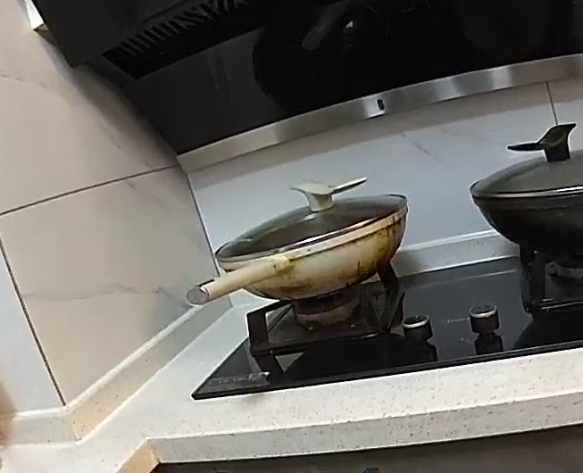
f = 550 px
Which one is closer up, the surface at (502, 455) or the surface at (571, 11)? The surface at (502, 455).
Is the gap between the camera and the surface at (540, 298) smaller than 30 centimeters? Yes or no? No.
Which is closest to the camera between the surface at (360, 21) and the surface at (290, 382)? The surface at (290, 382).
